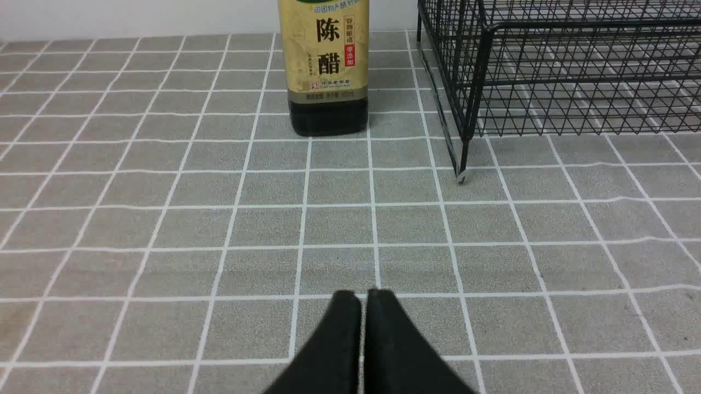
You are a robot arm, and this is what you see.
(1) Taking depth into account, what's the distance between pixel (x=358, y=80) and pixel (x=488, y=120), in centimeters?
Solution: 12.2 centimetres
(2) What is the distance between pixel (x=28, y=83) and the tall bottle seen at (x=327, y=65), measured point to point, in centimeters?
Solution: 30.9 centimetres
